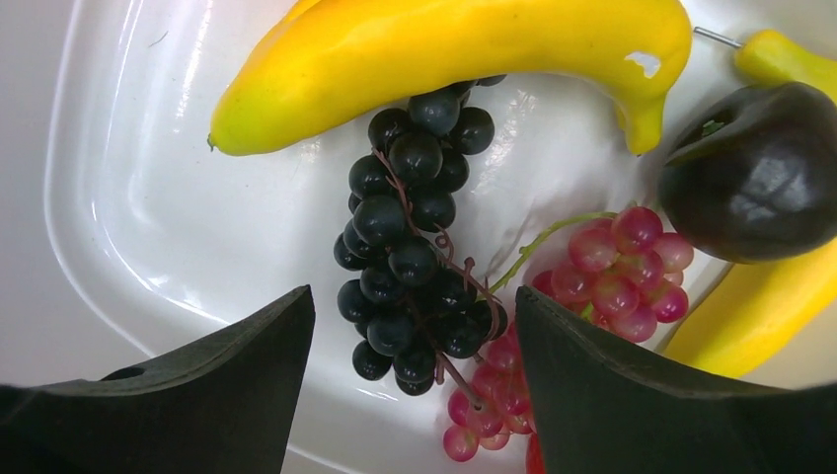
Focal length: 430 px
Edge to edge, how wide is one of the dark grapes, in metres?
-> 0.016 m
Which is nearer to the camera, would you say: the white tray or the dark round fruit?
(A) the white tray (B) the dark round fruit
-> (B)
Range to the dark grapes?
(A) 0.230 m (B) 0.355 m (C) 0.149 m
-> (C)
